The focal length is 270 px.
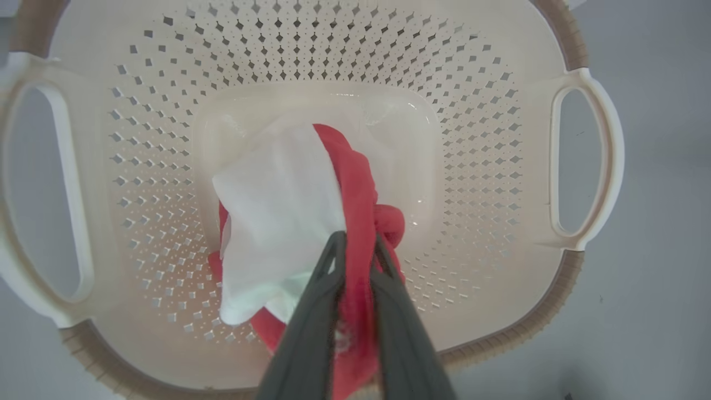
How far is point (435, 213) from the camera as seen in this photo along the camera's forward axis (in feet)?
0.755

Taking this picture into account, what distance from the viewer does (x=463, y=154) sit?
0.209m

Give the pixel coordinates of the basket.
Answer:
(483, 139)
